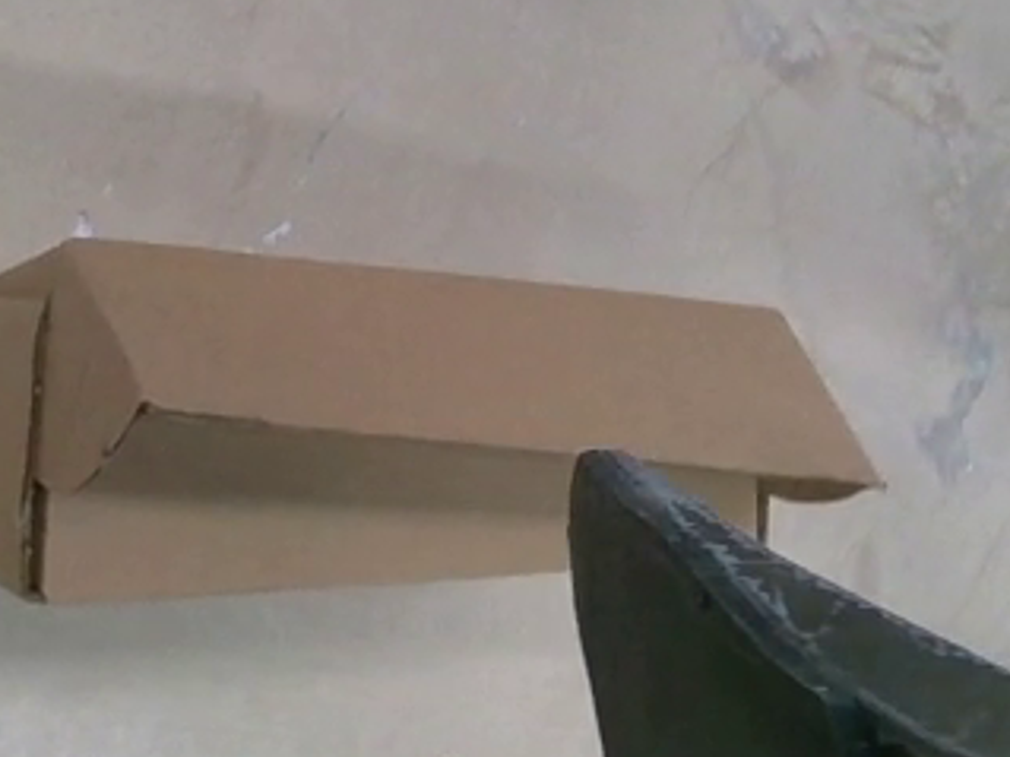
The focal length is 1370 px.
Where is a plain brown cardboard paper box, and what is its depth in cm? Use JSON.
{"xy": [359, 422], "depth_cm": 22.1}
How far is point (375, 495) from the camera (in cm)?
26.5
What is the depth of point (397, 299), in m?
0.26
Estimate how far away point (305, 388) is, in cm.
22.2
